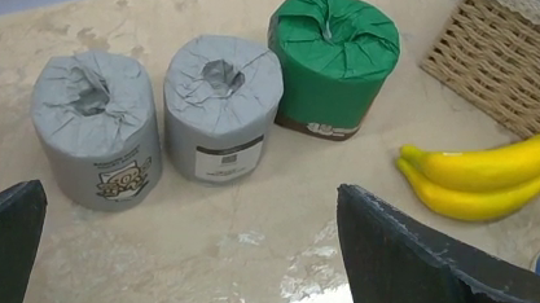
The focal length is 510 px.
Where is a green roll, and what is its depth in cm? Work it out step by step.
Location: (333, 42)
Endpoints: (270, 45), (382, 82)
Apparent span = sqrt((382 - 270)^2 + (82 - 45)^2) = 118 px
True span: about 10.8 cm
Distance from the camera = focal length * true span / apparent span = 510 * 10.8 / 118 = 46.7 cm
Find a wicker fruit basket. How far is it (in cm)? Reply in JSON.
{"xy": [528, 48], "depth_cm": 47.9}
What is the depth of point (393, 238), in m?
0.104
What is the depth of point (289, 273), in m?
0.460
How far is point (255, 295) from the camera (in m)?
0.448
